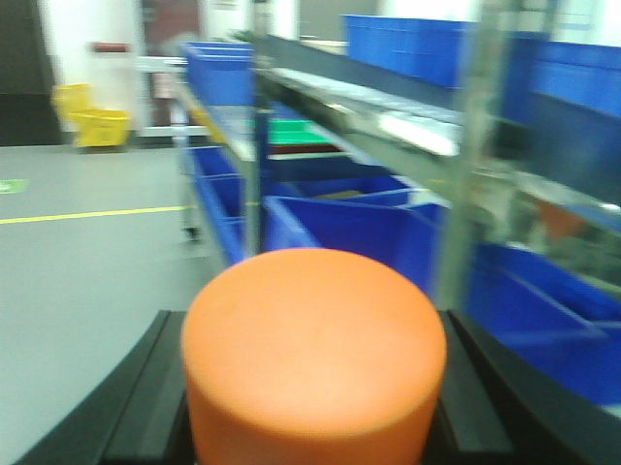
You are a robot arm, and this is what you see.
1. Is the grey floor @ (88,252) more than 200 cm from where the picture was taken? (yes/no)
Yes
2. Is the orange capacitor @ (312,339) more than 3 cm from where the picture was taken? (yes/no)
Yes
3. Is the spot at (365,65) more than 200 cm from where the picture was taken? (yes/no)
No
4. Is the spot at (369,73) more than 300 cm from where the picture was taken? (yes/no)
No
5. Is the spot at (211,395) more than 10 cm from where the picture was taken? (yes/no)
No
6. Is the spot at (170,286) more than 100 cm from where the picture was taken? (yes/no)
Yes
